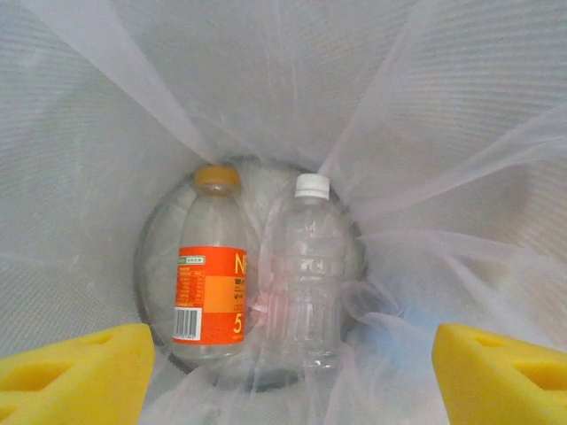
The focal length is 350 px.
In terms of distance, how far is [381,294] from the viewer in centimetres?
28.0

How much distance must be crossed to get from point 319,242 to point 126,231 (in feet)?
0.562

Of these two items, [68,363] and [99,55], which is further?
[99,55]

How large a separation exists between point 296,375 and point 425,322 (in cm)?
14.1

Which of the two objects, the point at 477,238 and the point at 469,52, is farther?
the point at 477,238

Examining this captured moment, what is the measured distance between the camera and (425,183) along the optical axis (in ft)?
0.619

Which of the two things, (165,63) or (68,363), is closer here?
(68,363)

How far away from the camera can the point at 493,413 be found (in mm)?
67

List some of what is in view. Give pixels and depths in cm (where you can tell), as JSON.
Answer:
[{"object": "clear bottle", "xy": [309, 275]}, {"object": "orange-labelled bottle", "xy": [211, 283], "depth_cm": 26.9}]

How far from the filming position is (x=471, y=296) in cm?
16.8

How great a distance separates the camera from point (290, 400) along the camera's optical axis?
28.2 cm

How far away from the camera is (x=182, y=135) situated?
0.237m

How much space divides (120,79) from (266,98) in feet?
0.269

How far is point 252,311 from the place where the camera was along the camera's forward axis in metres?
0.325

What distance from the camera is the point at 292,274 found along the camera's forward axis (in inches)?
13.07

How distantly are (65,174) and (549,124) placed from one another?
0.212m

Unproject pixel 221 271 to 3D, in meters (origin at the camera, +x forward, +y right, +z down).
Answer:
(0.272, -0.052, 0.046)

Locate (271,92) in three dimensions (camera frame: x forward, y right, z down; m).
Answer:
(0.201, -0.009, -0.070)
